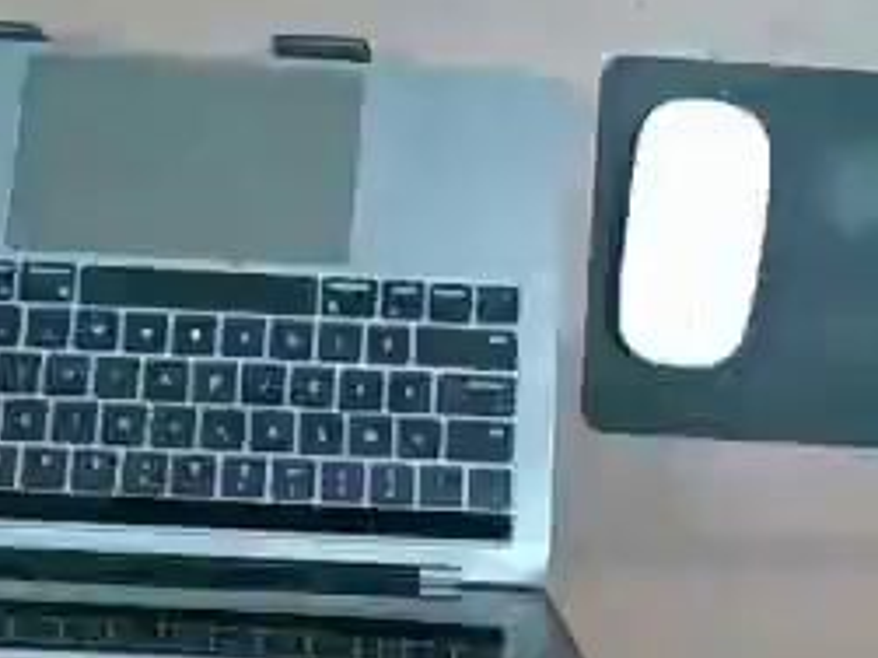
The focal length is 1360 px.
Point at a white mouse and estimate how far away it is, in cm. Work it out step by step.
Pixel: (704, 152)
Endpoints: (675, 364), (712, 104)
Size in pixels = √((712 - 675)² + (364 - 104)²) = 263 px
Physical size ≈ 11.0 cm
Distance = focal length × physical size / size in pixels = 1360 × 11.0 / 263 = 56.9 cm
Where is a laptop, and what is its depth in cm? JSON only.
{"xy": [169, 362], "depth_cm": 52.9}
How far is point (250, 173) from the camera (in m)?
0.545
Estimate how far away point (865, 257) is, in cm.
59.6
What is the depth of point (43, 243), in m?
0.535
